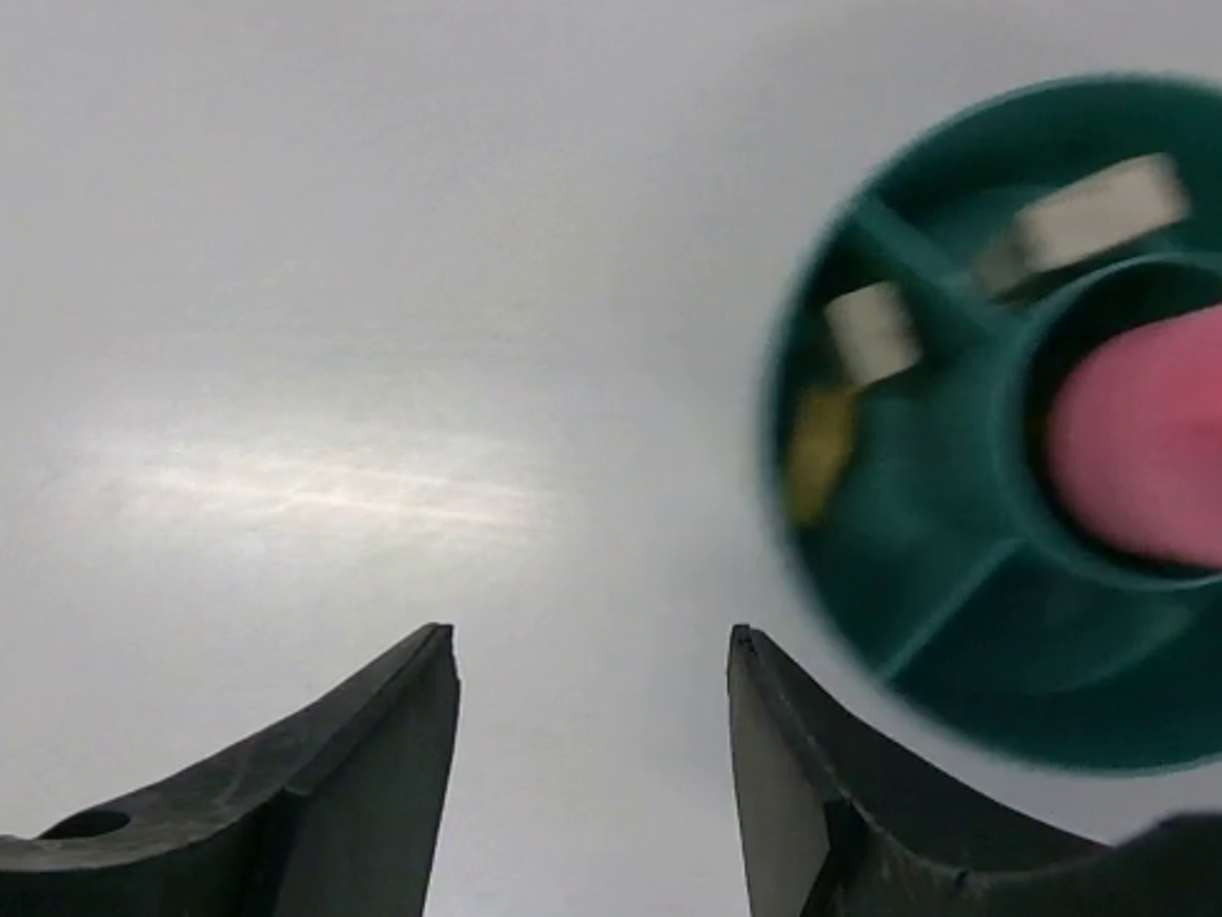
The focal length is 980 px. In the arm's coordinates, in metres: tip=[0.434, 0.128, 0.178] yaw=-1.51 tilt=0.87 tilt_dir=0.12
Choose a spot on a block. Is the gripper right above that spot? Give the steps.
Block: at (1130, 201)
Where the gripper would land: (649, 588)
Error right in the image: about 0.111 m
Error up in the image: about 0.090 m
Image right, in the arm's axes = (cos(yaw), sin(yaw)) = (cos(-1.51), sin(-1.51)) = (0.061, -0.998)
Image up, in the arm's axes = (-sin(yaw), cos(yaw)) = (0.998, 0.061)
Move = error right * image right + error up * image up = 0.111 * (0.061, -0.998) + 0.090 * (0.998, 0.061) = (0.097, -0.105) m
Target = tip + move = (0.434, 0.128) + (0.097, -0.105) = (0.531, 0.023) m
Length of the move = sqrt(0.097^2 + (-0.105)^2) = 0.143 m
Lined up (within 0.02 m)? 0.143 >= 0.02, so no
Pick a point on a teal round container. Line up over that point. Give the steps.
Teal round container: at (1063, 650)
Where the gripper would land: (649, 588)
Error right in the image: about 0.117 m
Error up in the image: about -0.015 m
Image right, in the arm's axes = (cos(yaw), sin(yaw)) = (cos(-1.51), sin(-1.51)) = (0.061, -0.998)
Image up, in the arm's axes = (-sin(yaw), cos(yaw)) = (0.998, 0.061)
Move = error right * image right + error up * image up = 0.117 * (0.061, -0.998) + (-0.015) * (0.998, 0.061) = (-0.008, -0.118) m
Target = tip + move = (0.434, 0.128) + (-0.008, -0.118) = (0.426, 0.010) m
Length of the move = sqrt((-0.008)^2 + (-0.118)^2) = 0.118 m
Already lined up (within 0.02 m)? 0.118 >= 0.02, so no
